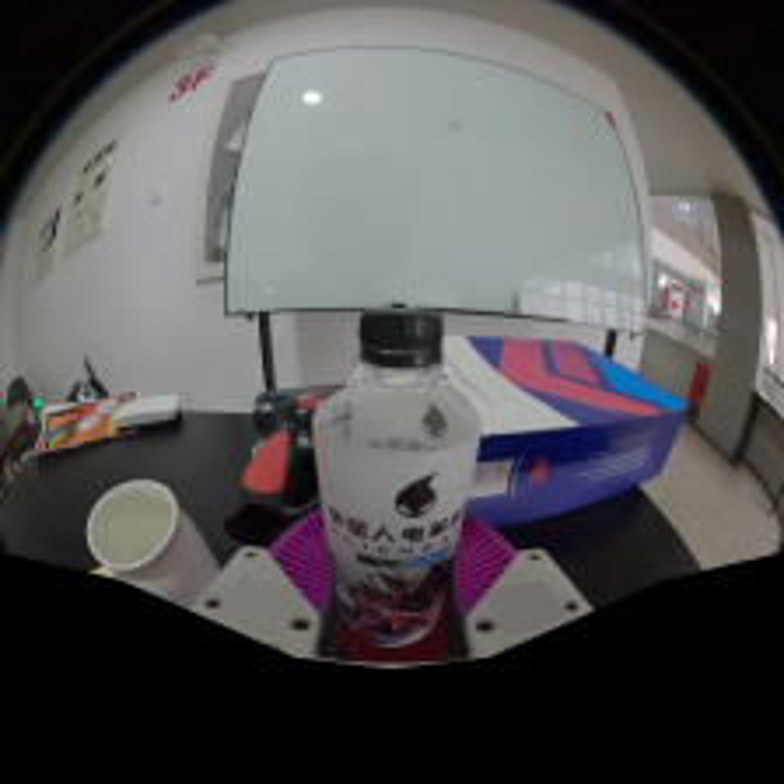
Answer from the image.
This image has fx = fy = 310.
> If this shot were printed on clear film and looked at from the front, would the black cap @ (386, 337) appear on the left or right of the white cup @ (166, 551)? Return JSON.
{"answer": "right"}
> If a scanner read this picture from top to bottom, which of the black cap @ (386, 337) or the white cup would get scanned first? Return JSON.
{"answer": "the black cap"}
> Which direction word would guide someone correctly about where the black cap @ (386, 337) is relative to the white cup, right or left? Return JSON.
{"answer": "right"}
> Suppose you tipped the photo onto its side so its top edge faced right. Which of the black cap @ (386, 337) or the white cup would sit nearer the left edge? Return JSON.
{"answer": "the white cup"}
